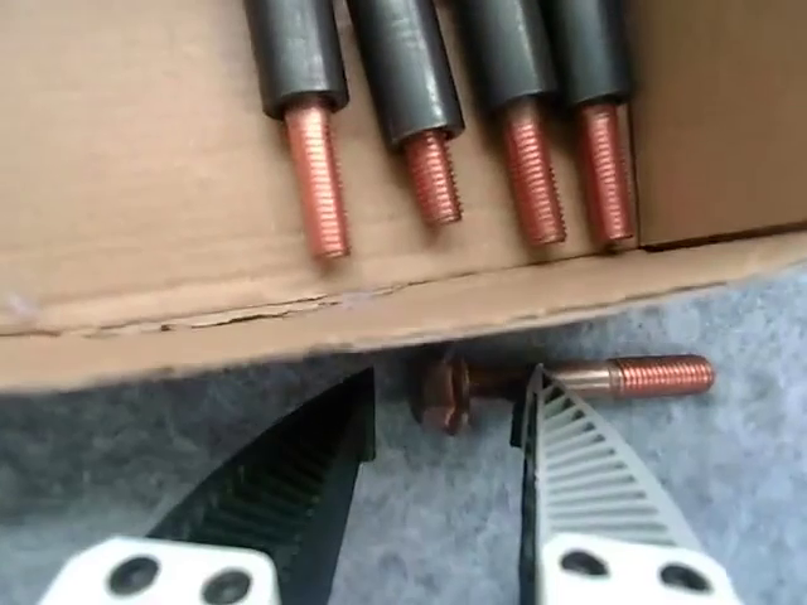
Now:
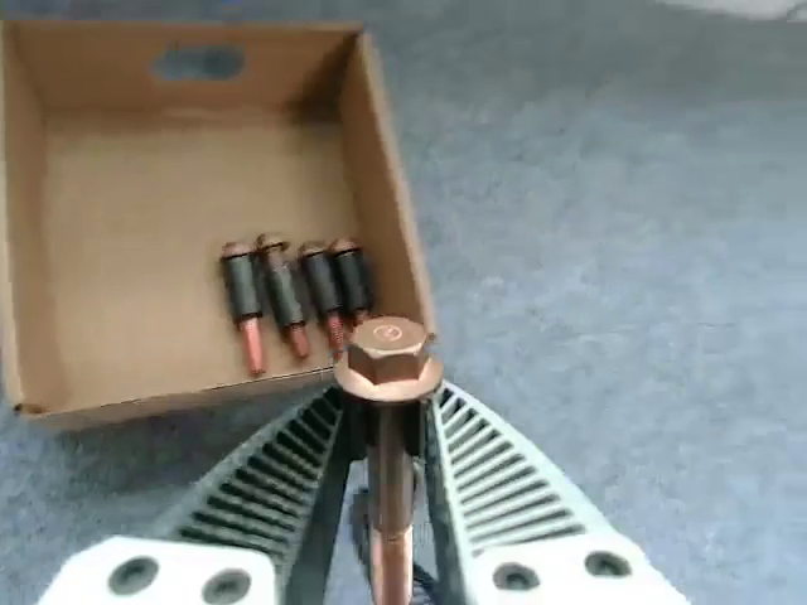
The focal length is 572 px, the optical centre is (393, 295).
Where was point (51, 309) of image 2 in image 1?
out of view
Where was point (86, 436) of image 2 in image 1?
out of view
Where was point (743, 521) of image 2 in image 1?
out of view
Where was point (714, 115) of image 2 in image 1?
out of view
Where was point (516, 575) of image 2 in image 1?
on the gripper
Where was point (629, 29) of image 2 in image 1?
out of view
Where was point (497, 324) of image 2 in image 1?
out of view
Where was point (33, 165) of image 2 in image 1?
out of view
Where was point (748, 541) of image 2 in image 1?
out of view
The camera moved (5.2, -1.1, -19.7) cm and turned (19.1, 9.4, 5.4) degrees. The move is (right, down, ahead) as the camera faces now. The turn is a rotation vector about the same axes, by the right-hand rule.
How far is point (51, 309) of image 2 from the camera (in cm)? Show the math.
In image 1: out of view, so can't triangulate
Depth by eye ~ 27.5 cm
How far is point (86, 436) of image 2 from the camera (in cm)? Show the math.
In image 1: out of view, so can't triangulate
Depth by eye ~ 27.5 cm
